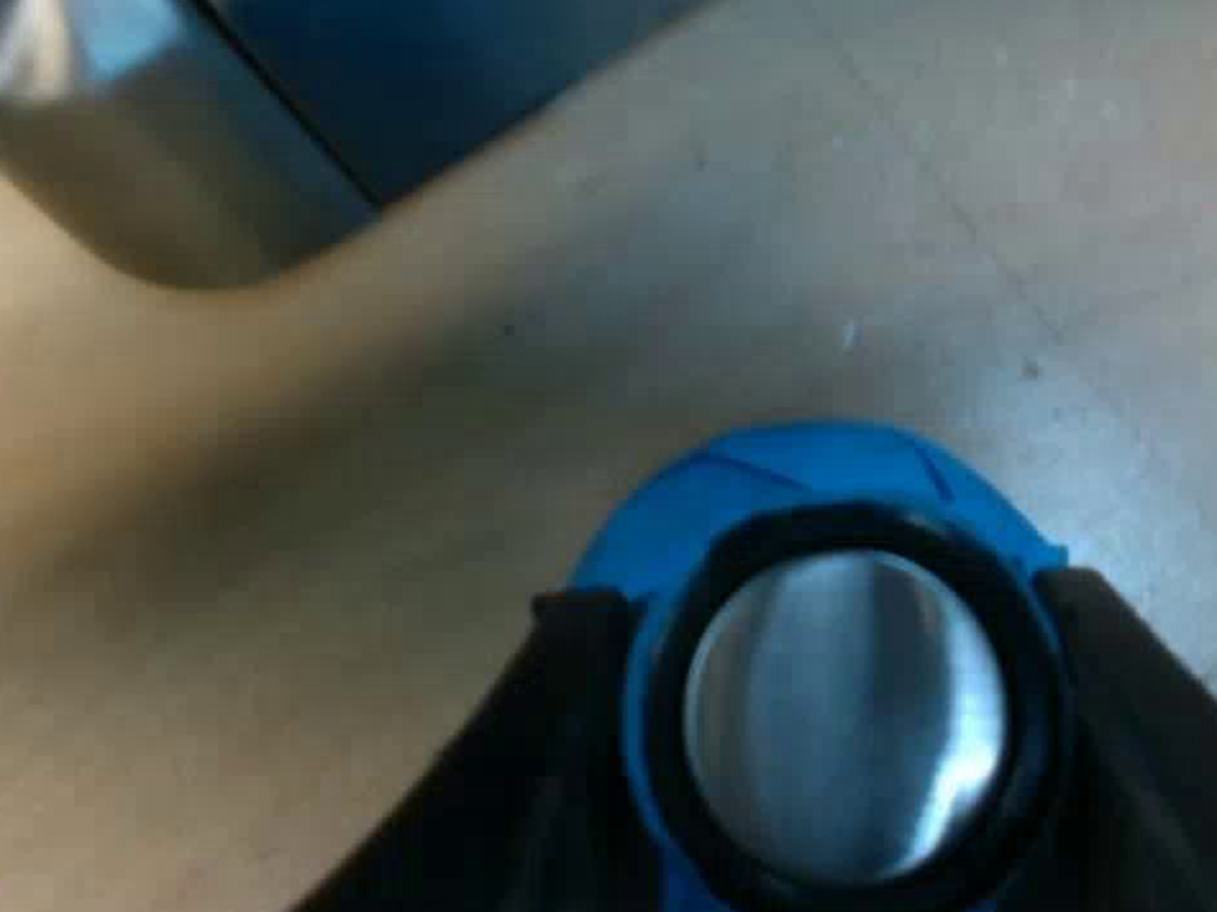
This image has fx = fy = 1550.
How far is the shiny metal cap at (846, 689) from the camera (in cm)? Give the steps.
Actual size ≈ 1.8 cm
Endpoints: (846, 552), (846, 885)
Size in the image = 885 - 552 = 333 px
Depth = focal length · actual size / size in the image = 1550 · 1.8 / 333 = 8.4 cm
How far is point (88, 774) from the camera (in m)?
0.15
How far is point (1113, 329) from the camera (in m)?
0.17
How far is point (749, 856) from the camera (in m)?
0.09
